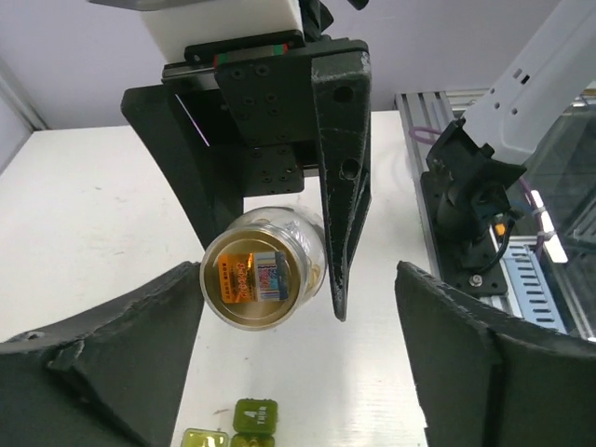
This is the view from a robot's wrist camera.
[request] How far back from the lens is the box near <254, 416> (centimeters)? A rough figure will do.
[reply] About 34cm.
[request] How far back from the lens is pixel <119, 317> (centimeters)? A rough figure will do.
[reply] About 9cm.
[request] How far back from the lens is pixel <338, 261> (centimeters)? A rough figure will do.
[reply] About 17cm.
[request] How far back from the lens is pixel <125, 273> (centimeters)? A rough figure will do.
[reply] About 48cm.
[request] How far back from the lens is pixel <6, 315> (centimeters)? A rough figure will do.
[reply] About 46cm.
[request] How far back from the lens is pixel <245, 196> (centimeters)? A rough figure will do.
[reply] About 22cm.
